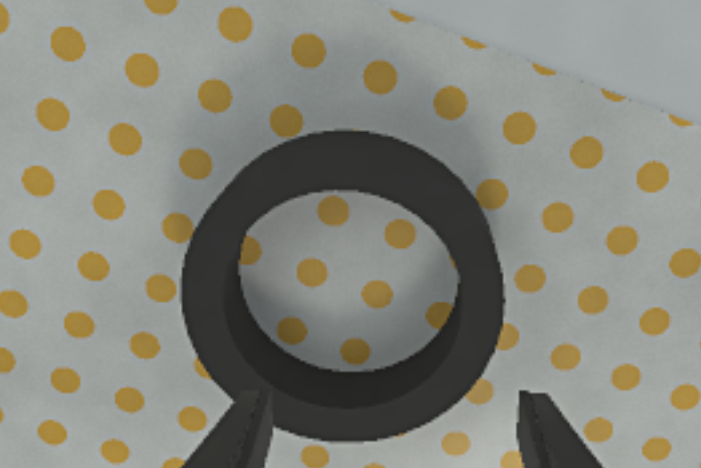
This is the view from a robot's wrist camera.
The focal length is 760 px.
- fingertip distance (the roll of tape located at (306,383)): 10 cm.
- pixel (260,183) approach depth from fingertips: 7 cm.
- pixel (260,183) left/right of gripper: Left.
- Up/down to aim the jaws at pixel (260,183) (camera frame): Up.
